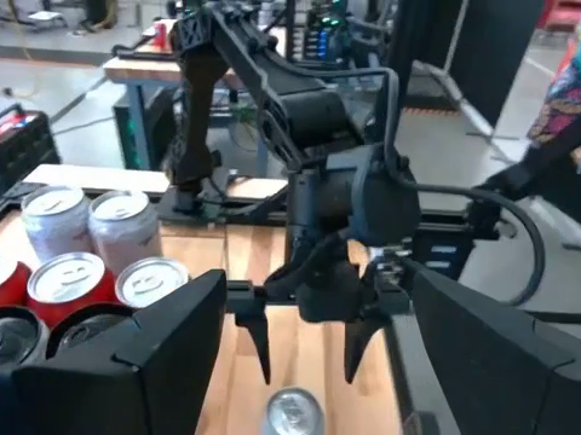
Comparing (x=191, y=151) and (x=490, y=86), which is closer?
(x=191, y=151)

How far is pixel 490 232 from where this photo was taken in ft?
2.644

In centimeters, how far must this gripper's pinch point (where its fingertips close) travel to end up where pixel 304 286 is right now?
23.6

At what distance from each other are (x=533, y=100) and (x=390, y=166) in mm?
4155

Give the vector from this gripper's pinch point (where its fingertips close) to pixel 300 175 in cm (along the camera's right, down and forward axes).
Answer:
(-0.1, -5.6, 22.9)

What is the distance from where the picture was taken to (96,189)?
869 mm

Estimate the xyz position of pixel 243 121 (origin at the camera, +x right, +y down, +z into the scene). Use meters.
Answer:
(-0.359, -0.742, 3.028)

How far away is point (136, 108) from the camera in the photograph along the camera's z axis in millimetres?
1783

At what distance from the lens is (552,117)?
92.36 inches

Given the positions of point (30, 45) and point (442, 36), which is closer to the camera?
point (442, 36)

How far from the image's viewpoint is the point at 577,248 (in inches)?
87.88

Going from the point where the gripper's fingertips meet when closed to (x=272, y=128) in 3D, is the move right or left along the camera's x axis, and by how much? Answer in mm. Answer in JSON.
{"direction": "left", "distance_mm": 25}

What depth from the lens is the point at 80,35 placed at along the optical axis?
16.515 ft

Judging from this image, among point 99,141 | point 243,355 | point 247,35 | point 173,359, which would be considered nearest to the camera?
point 173,359

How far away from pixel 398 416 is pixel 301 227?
12.59 inches

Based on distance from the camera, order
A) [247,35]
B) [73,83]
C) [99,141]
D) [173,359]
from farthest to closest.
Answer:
[73,83] → [99,141] → [247,35] → [173,359]

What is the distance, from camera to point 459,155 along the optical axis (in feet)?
10.139

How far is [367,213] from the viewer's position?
28.7 centimetres

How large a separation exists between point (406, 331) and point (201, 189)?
0.466m

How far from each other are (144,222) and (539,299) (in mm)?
2043

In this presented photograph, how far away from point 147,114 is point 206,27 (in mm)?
1563

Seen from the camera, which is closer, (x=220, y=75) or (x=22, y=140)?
(x=220, y=75)

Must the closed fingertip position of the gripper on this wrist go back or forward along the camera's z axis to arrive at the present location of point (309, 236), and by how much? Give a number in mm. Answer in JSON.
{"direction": "forward", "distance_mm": 233}

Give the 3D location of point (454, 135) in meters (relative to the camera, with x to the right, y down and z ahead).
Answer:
(1.421, -0.708, 3.393)

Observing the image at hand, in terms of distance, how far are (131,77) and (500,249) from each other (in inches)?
81.17

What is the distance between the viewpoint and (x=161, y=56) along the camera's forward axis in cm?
177.1

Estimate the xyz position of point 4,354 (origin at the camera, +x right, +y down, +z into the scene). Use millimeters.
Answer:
(-158, 76, 212)
